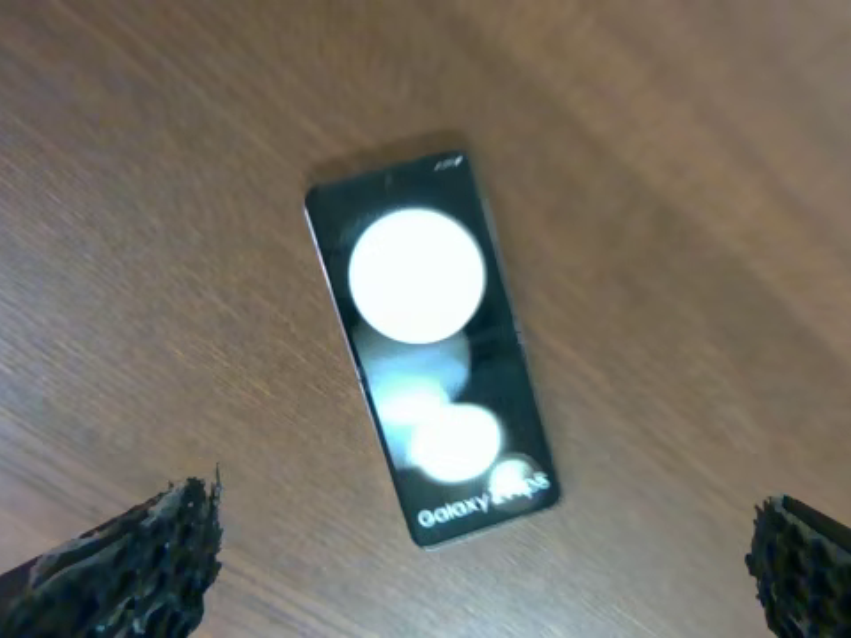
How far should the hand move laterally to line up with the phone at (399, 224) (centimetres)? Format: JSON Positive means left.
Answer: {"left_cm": 4.1}
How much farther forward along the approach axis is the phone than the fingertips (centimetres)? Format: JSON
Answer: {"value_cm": 16.7}
